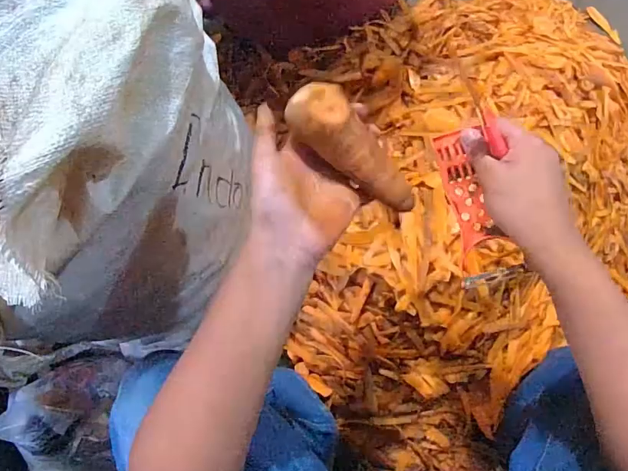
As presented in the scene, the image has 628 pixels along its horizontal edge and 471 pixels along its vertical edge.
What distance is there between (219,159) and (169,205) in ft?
0.35

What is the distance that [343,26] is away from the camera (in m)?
0.78

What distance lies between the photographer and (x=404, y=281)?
56.7 cm

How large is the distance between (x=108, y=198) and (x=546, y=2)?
85.2 centimetres

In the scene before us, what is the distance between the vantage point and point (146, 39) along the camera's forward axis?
0.33 meters

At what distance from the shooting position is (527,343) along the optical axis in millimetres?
614

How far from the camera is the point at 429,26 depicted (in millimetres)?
785

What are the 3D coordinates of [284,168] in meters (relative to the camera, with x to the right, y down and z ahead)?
(-0.022, -0.047, 0.333)

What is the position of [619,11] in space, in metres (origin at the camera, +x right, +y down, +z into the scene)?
(0.647, -0.524, 0.807)

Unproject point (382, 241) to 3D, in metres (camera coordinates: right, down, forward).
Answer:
(0.087, 0.008, 0.598)

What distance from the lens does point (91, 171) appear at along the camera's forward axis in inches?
13.21

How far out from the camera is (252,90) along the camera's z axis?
882 mm

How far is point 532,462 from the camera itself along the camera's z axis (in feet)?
1.27

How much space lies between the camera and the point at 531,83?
61.0cm
